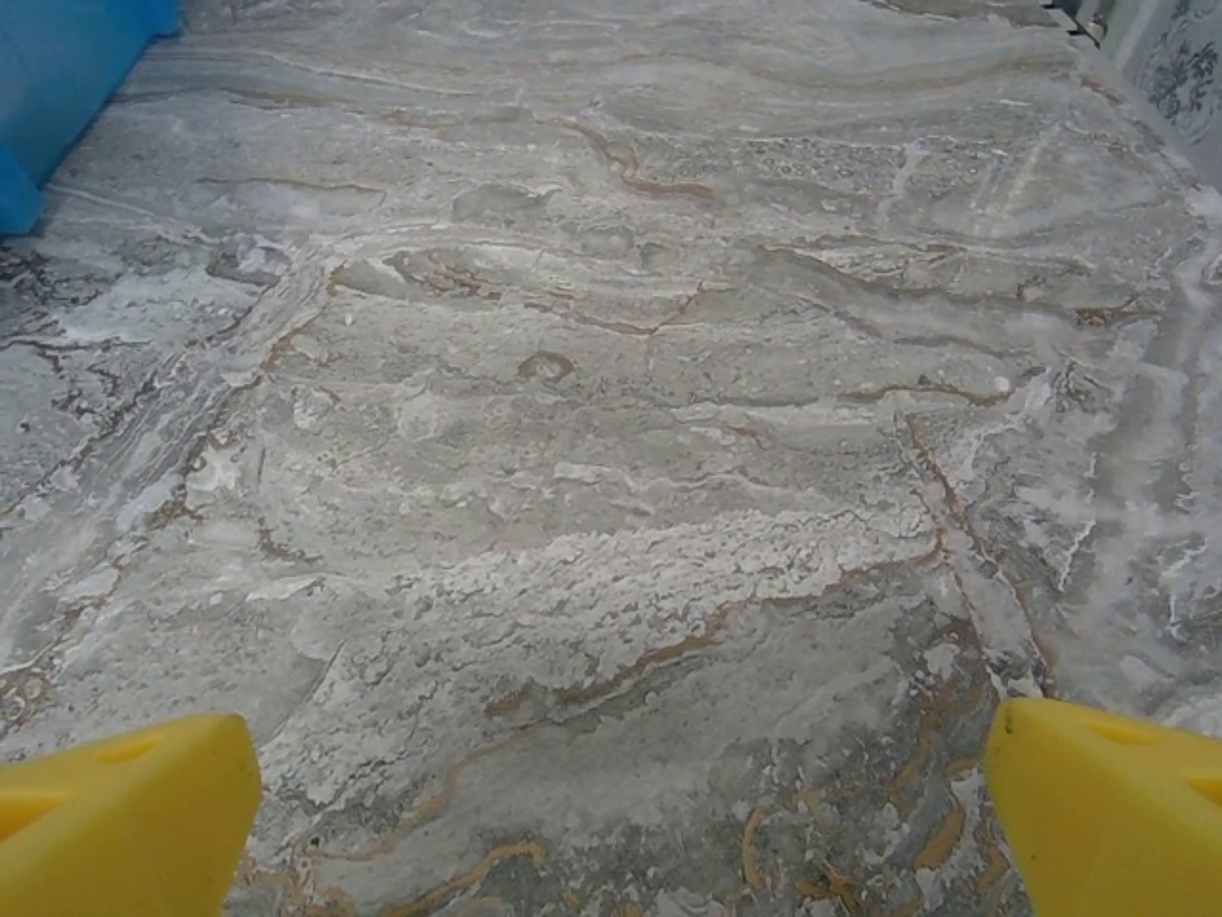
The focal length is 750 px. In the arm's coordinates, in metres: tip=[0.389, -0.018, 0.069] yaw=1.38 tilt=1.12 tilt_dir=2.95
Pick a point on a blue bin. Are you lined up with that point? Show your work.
Blue bin: pixel (67, 77)
Spot straight below the gripper: (620, 839)
Error right in the picture ≈ -0.192 m
Error up in the picture ≈ 0.242 m
Picture right, in the arm's axes = (cos(yaw), sin(yaw)) = (cos(1.38), sin(1.38)) = (0.190, 0.982)
Picture up, in the arm's axes = (-sin(yaw), cos(yaw)) = (-0.982, 0.190)
Move = error right × picture right + error up × picture up = -0.192 × (0.190, 0.982) + 0.242 × (-0.982, 0.190) = (-0.274, -0.143) m
Target = tip + move = (0.389, -0.018) + (-0.274, -0.143) = (0.115, -0.161) m
Length of the move = √((-0.274)² + (-0.143)²) = 0.309 m
Lined up (within 0.02 m)? 0.309 ≥ 0.02, so no
